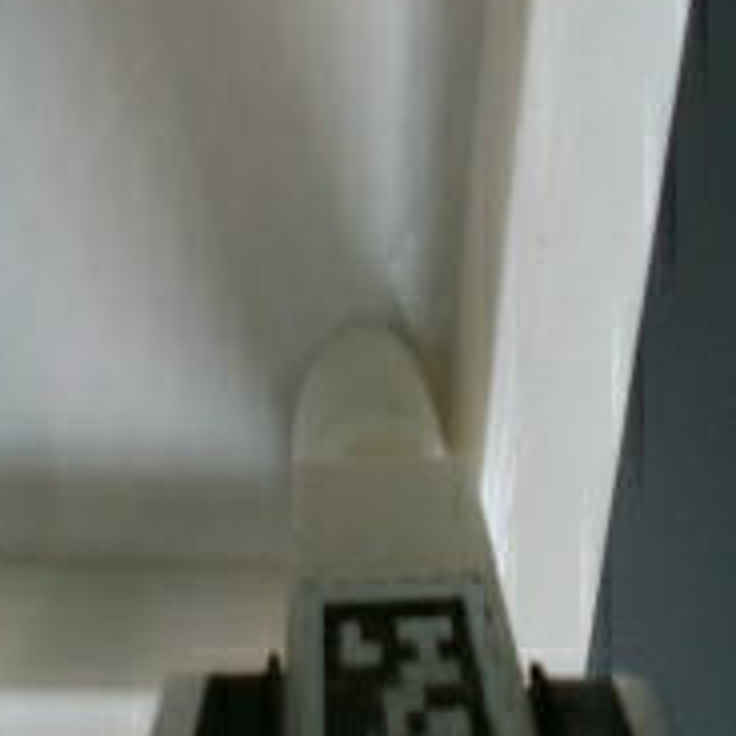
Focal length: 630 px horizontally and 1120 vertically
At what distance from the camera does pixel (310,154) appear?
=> 127 millimetres from the camera.
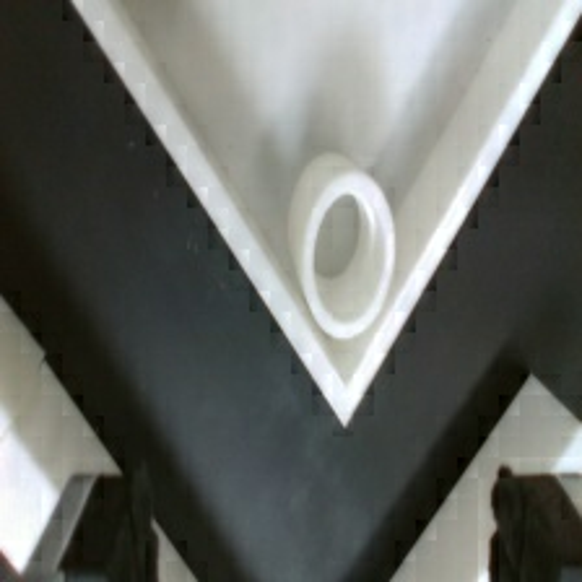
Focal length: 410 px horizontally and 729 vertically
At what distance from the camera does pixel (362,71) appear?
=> 153 millimetres from the camera.
